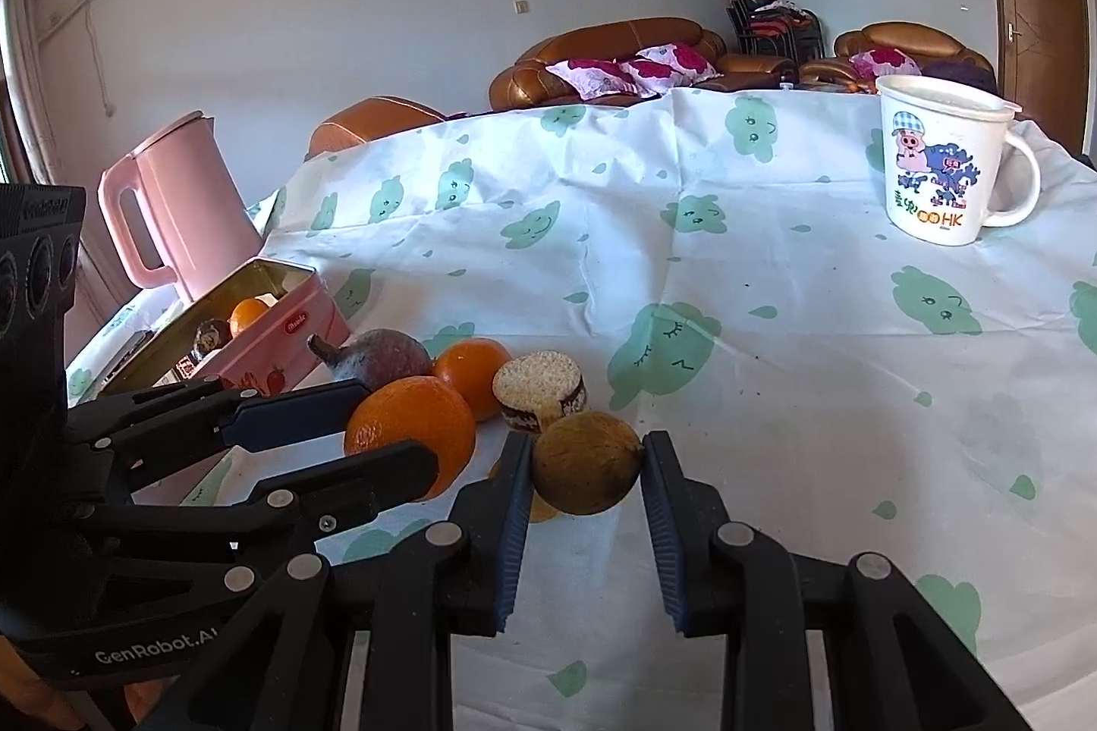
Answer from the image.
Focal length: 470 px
(1) Suppose two grippers wait at opposite side edges of the image. Which one, right or left, has the longer reach to the purple fruit located at 373,359?
Solution: Right.
(2) In a pixel editor, which arrow, right or left, would you hold to drag a marker placed on the pink kettle over to the brown fruit located at 588,458?
Solution: Right.
(3) To carry something from the pink kettle over to the brown fruit located at 588,458, which direction in the camera image does the arm travel, left or right?
Solution: Right.
